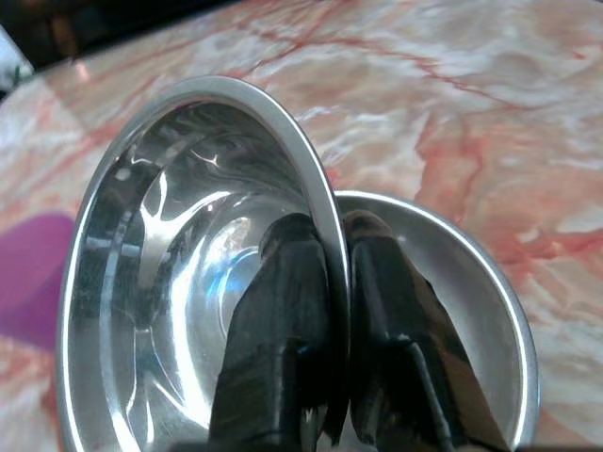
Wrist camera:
The extra depth of the point at (33,95) over the point at (545,283) is 54 cm.
The extra depth of the point at (111,56) over the point at (149,337) is 60 cm.
The extra depth of the point at (547,259) over the point at (540,345) is 3 cm.
From the viewpoint of this photo, the point at (525,397) is 14 cm away.
The distance of the point at (525,397) from the point at (547,259) is about 10 cm.
